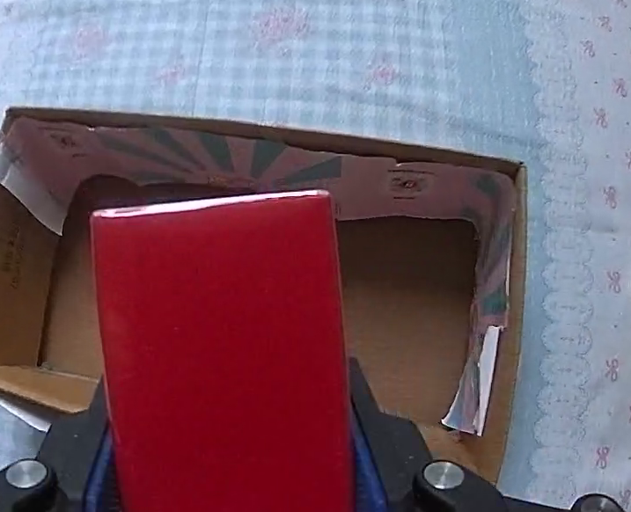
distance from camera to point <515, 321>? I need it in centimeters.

25.4 cm

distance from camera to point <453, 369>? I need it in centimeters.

34.1 cm

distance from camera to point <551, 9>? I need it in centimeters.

38.5 cm

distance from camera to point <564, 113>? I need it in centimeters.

36.7 cm

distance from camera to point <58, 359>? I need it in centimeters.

35.9 cm

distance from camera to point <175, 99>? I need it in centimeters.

39.7 cm

